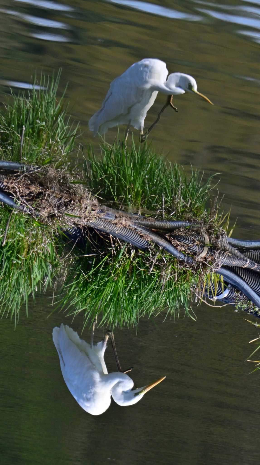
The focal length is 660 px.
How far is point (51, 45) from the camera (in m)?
4.610
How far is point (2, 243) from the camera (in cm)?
252.7
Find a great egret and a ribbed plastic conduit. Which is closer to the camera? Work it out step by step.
Great egret: at (139, 95), depth ~ 355.5 cm
Ribbed plastic conduit: at (165, 244), depth ~ 248.7 cm
Depths: 248.7 < 355.5
Closer to the camera: ribbed plastic conduit
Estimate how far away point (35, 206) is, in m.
2.352
